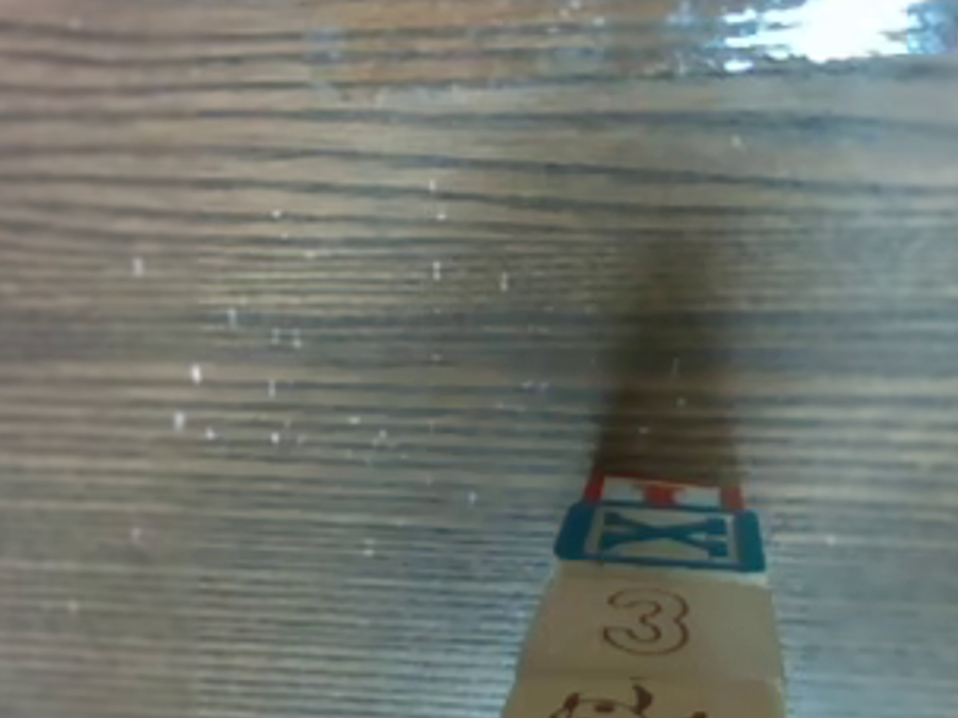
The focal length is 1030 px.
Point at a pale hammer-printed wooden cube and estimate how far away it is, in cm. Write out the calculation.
Position in the image: (627, 621)
Opposite edges: (537, 617), (777, 625)
Apparent size = sqrt((777 - 537)^2 + (625 - 617)^2) = 240 px
Physical size ≈ 3.1 cm
Distance = focal length * physical size / apparent size = 1030 * 3.1 / 240 = 13.3 cm
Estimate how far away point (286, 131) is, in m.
0.19
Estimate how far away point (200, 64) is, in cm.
18.7
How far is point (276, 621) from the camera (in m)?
0.22
